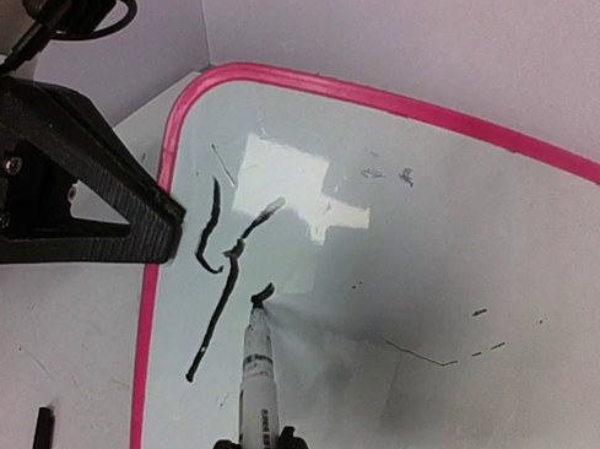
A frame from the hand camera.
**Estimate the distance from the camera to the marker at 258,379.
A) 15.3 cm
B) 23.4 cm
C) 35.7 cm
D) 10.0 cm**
D)

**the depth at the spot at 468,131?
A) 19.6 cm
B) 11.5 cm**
B)

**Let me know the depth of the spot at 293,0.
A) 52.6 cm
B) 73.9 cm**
A)

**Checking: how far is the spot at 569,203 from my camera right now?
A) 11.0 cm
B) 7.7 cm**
A)

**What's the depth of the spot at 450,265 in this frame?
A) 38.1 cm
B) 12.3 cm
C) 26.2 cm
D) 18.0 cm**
B)

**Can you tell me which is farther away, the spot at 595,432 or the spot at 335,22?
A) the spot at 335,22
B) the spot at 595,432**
A)

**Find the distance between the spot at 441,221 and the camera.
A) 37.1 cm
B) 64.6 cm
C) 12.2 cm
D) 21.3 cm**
C)

